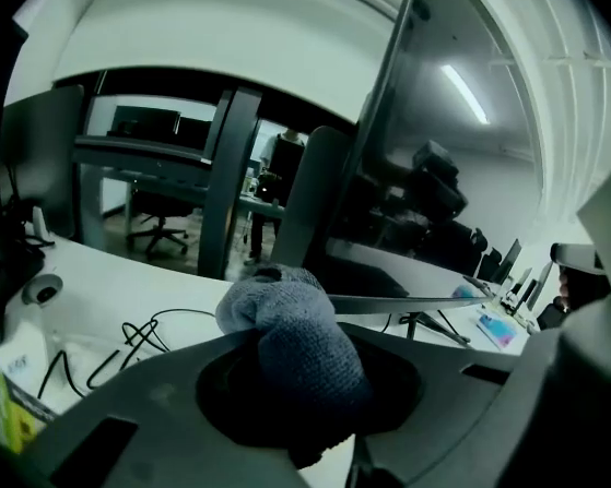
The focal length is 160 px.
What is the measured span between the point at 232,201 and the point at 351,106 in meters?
0.464

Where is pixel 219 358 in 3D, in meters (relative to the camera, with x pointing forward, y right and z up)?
(0.069, -0.044, -0.060)

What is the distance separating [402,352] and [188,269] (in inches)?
60.21

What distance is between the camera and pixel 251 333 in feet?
0.317

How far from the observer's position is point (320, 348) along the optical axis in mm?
76

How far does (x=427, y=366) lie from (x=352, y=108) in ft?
1.927

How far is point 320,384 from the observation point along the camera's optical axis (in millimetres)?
69

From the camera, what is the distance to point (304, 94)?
1.186 ft

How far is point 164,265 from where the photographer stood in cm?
109.6

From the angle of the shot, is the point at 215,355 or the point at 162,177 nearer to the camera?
the point at 215,355

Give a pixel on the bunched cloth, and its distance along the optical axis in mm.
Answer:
(296, 340), 77 mm

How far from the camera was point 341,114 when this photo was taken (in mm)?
408

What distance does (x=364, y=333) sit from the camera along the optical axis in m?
0.097

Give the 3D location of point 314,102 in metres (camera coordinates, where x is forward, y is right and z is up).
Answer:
(0.378, 0.027, 0.399)

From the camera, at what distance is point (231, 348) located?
0.260 feet

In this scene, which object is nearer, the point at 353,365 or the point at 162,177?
the point at 353,365
